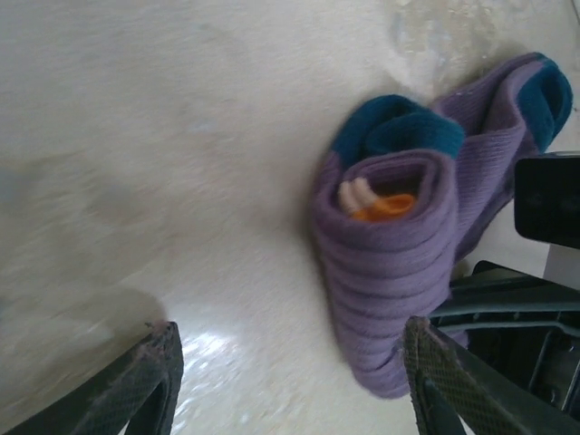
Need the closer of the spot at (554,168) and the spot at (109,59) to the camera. spot at (109,59)
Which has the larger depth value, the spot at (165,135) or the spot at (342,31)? spot at (342,31)
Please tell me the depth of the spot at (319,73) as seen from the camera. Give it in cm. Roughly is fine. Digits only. 11
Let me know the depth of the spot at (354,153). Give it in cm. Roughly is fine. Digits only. 12
